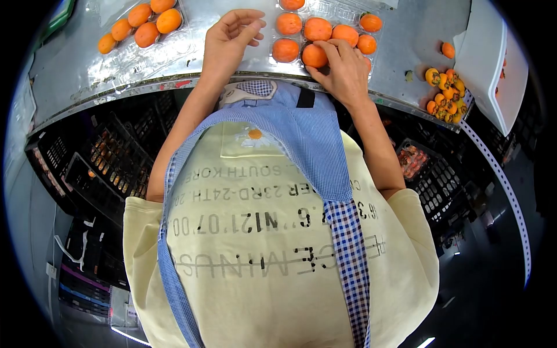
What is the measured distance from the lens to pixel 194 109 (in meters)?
0.208

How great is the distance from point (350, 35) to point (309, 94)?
0.149 m

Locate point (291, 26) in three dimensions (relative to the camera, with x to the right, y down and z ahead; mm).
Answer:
(27, -249, 228)

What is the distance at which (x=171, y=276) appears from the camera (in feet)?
0.380

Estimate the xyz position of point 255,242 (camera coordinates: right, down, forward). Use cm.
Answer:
(-1.5, 5.1, 12.3)

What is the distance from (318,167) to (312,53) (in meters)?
0.233

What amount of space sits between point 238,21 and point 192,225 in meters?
0.260

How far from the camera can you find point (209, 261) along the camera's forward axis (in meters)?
0.115

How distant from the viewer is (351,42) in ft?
0.793

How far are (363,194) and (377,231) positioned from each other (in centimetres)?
3.8

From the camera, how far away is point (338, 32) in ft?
0.776

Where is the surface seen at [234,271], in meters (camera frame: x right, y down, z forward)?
(-0.030, 0.073, 0.114)

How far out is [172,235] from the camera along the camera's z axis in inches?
5.05

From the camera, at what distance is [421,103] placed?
390 millimetres

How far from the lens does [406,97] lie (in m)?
0.361

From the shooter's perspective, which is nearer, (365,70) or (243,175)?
(243,175)

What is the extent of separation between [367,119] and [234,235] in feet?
0.897

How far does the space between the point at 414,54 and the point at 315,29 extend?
30.5 cm

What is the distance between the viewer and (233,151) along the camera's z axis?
0.533 ft
